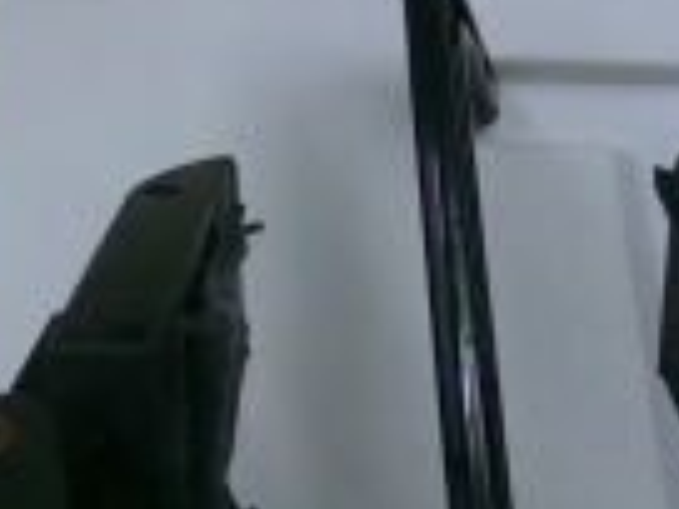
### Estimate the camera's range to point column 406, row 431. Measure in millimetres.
about 173 mm

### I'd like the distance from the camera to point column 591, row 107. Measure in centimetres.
about 19.9 cm

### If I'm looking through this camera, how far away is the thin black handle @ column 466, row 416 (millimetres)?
about 137 mm

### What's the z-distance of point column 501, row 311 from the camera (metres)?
about 0.182 m

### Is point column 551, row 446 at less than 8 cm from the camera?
no

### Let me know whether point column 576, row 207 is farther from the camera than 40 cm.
no

